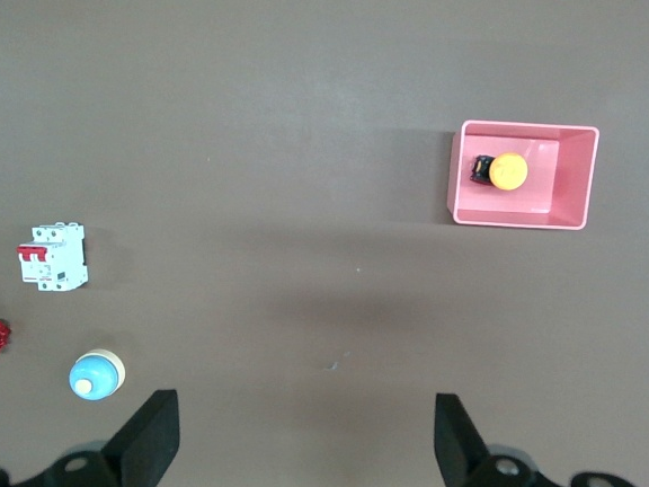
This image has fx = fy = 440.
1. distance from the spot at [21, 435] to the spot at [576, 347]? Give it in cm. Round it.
77 cm
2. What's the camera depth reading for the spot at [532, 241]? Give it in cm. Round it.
54 cm
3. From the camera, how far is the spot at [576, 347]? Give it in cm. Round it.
56 cm
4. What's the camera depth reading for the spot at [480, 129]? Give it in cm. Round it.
47 cm
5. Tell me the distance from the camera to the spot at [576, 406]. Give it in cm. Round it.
57 cm
